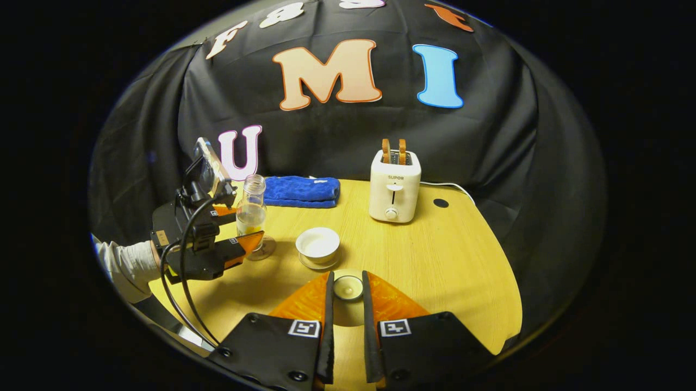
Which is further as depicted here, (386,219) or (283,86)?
(283,86)

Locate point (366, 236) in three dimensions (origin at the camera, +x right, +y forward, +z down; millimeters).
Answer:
(44, 422, 100)

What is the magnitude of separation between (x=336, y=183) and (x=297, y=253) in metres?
0.367

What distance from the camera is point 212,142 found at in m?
0.714

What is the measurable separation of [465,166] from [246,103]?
968mm

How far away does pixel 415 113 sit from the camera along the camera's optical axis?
1.610 ft

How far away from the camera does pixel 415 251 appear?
360 millimetres

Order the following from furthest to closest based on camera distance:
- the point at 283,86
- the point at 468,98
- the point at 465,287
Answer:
1. the point at 283,86
2. the point at 468,98
3. the point at 465,287

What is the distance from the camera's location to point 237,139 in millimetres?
707

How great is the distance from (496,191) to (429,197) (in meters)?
0.319

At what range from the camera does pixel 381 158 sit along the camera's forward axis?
1.571 ft

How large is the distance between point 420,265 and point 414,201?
179mm

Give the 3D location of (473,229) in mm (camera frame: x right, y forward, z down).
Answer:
(353, 392, 92)

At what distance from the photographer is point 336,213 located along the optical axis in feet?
1.704

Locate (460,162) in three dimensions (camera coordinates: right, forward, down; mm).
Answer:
(403, 522, -157)

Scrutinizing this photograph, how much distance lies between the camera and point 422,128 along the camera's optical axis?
51.4 cm

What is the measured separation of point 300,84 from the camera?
0.491m

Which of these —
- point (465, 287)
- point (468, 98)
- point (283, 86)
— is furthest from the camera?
point (283, 86)

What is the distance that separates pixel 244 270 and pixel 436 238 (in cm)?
46.8

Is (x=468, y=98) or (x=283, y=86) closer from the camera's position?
(x=468, y=98)

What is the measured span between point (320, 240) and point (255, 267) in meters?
0.172

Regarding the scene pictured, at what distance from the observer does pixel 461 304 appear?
0.212 meters

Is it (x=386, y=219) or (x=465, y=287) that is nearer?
(x=465, y=287)
